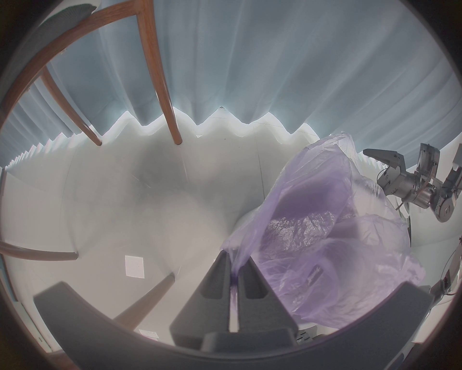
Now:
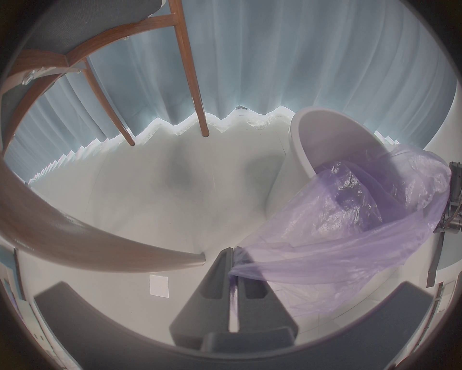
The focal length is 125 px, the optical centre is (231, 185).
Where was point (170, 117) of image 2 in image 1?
[139, 117]
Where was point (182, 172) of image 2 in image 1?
[149, 188]
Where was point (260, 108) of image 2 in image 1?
[245, 115]
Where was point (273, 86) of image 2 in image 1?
[264, 94]
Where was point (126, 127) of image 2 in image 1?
[90, 126]
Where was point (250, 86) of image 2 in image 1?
[236, 88]
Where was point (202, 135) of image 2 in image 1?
[173, 141]
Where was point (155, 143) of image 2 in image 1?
[122, 145]
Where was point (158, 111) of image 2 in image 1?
[127, 106]
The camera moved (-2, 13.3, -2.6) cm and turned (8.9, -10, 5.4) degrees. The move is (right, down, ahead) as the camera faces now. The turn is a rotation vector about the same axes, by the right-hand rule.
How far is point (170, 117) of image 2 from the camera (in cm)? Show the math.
Same point in image 1: (139, 117)
Lens distortion: too large to triangulate
Depth by eye ~ 45.3 cm
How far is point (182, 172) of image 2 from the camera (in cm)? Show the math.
Same point in image 1: (149, 188)
Lens distortion: too large to triangulate
Depth by eye ~ 41.1 cm
